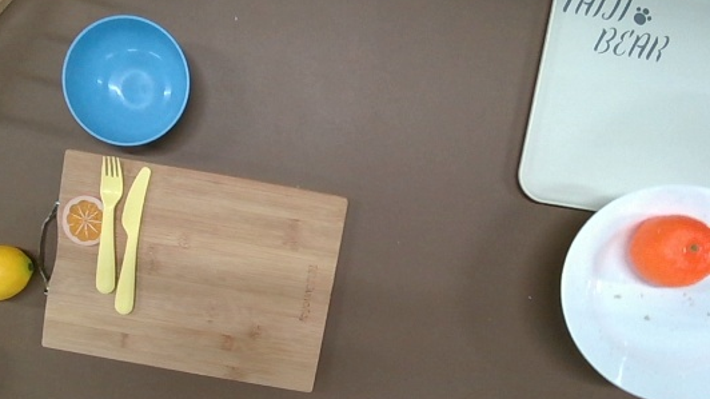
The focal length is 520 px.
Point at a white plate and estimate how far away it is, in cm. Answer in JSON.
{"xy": [643, 334], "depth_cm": 61.0}
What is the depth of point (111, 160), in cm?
59.0
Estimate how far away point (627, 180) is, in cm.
60.5
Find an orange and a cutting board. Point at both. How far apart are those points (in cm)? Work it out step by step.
Orange: at (670, 246), depth ≈ 56.0 cm
Cutting board: at (236, 252), depth ≈ 60.3 cm
Gap across the image ≈ 47.8 cm
Depth gap = 60.3 − 56.0 = 4.3 cm
Distance = √(gap across the image² + depth gap²) = √(47.8² + 4.3²) = 48.0 cm
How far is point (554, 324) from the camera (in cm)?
62.5
